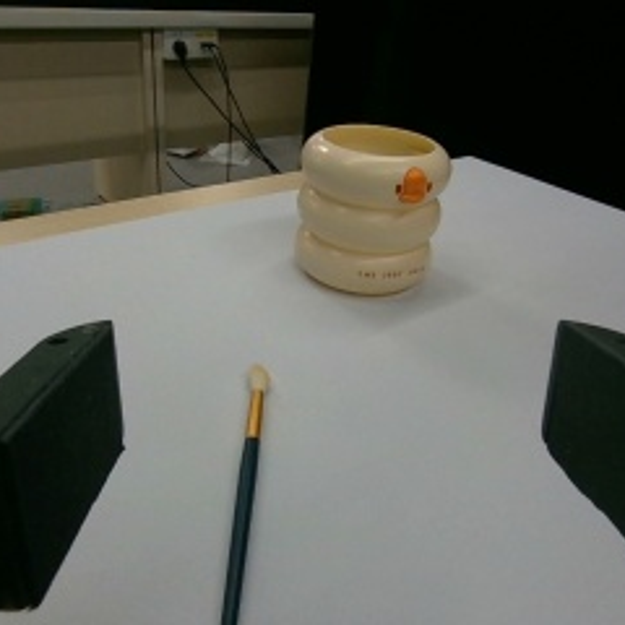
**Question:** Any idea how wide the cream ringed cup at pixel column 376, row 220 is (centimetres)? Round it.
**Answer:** 10 centimetres

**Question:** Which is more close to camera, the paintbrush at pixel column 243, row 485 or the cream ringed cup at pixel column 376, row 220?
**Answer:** the paintbrush

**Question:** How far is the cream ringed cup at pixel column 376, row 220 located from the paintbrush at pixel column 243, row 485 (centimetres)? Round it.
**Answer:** 20 centimetres

